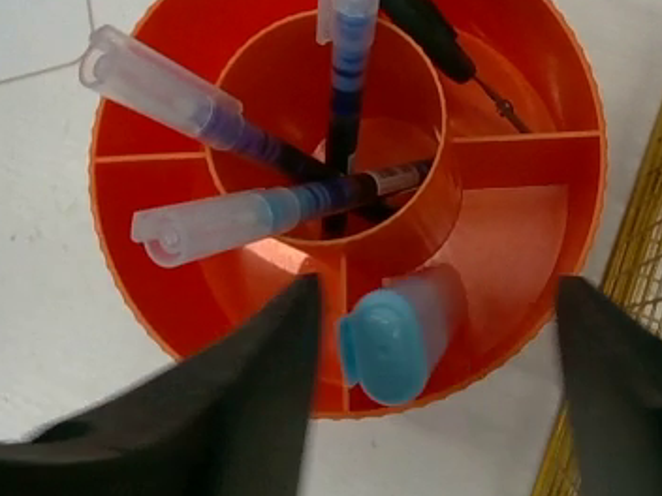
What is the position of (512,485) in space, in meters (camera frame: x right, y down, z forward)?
(0.069, 0.089, 0.280)

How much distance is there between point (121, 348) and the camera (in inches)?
12.42

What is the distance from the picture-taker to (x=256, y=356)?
104mm

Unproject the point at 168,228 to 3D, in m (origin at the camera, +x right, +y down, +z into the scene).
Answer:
(-0.032, -0.004, 0.154)

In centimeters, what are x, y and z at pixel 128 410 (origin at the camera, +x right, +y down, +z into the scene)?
(-2.2, 1.8, 8.9)

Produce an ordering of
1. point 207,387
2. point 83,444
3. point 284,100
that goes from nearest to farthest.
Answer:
1. point 83,444
2. point 207,387
3. point 284,100

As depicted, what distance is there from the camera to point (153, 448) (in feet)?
0.235

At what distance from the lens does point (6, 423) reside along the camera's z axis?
32.1 cm

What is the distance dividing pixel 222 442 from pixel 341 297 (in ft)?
0.415

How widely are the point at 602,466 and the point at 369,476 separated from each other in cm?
20.1

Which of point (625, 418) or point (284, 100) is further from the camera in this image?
point (284, 100)

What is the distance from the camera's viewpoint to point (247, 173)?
7.99 inches

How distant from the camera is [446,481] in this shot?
0.285m

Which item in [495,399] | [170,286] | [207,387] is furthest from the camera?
[495,399]

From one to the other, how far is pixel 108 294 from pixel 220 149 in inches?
5.89

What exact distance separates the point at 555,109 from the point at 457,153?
0.041m

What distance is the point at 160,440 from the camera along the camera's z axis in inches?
2.94

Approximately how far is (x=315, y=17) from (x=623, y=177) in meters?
0.156

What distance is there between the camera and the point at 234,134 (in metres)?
0.185

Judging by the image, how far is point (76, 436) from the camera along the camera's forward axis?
79 millimetres

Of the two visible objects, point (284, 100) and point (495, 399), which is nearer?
point (284, 100)

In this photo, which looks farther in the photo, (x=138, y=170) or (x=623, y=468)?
(x=138, y=170)

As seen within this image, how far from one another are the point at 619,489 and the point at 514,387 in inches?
7.81
